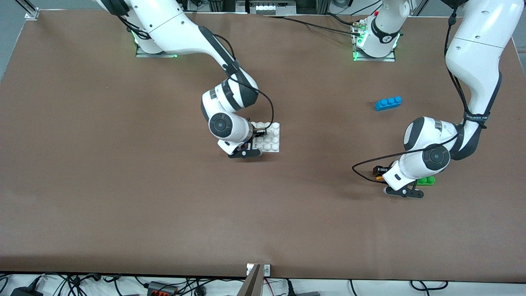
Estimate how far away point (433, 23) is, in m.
1.33
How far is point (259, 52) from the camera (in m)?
1.26
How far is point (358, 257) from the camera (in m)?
0.98
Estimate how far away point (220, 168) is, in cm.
109.0
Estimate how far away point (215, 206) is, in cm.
104.1
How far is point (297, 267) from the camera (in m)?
0.97
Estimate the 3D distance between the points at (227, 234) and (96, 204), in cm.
52.7
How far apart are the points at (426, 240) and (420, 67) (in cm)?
76.7
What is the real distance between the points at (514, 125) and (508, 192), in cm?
31.2
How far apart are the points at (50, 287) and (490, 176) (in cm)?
171.5
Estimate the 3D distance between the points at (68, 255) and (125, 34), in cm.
99.8
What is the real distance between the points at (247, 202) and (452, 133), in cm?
70.6
